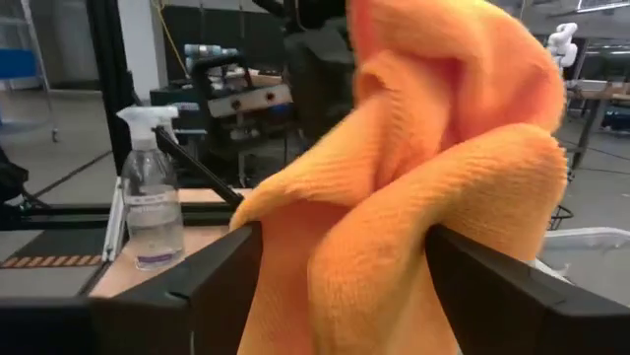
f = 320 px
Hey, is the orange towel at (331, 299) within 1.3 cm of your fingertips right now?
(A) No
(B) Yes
A
